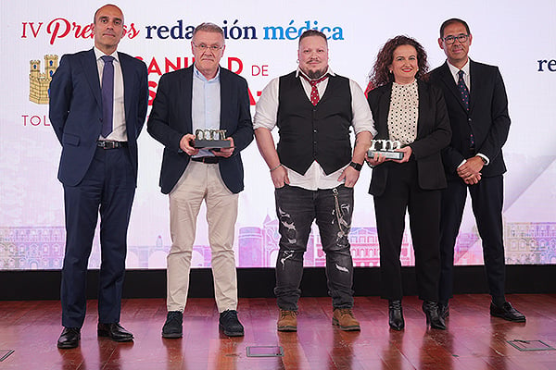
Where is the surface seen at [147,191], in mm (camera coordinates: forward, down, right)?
(5070, 43, -937)

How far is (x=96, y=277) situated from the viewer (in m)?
5.04

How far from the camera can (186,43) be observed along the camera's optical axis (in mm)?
5062

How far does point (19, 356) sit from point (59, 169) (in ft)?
3.15

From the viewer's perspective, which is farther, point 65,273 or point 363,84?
point 363,84

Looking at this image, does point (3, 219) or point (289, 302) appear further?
point (3, 219)

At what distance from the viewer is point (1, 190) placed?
16.4 ft

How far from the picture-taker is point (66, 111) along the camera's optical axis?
3.72m

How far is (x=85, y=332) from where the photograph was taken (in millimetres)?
3938

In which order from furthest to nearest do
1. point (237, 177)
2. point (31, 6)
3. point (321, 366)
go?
1. point (31, 6)
2. point (237, 177)
3. point (321, 366)

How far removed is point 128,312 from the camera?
4.57 m

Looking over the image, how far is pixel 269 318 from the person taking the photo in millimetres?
4336

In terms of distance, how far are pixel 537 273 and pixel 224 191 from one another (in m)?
2.68

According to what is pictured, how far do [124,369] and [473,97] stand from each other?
2.49 meters

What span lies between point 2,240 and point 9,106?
3.15 ft

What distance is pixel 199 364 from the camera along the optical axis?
129 inches

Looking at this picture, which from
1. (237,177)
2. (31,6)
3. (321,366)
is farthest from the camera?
(31,6)

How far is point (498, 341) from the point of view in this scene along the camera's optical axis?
3.69 m

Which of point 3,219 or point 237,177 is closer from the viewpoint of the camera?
point 237,177

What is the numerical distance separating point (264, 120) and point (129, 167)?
80 cm

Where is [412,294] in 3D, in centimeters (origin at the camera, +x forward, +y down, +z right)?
(513, 80, 98)

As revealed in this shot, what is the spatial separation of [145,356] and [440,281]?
1776mm

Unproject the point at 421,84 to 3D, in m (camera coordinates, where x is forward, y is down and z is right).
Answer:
(3.98, -0.57, 0.81)
